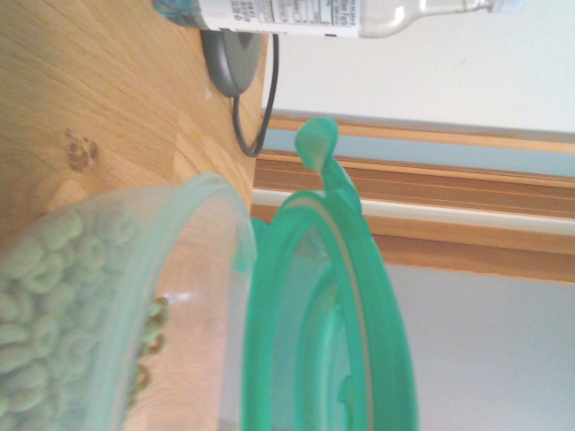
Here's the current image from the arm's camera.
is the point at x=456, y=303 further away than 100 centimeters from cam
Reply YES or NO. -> YES
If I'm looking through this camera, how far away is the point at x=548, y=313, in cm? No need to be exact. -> I'd say 145 centimeters.
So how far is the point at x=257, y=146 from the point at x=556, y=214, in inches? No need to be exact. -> Best guess: 42 inches.
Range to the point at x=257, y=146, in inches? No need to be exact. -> Looks like 23 inches.
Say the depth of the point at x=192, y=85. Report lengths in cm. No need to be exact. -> Close to 37 centimeters.
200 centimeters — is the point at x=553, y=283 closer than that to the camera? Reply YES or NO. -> YES
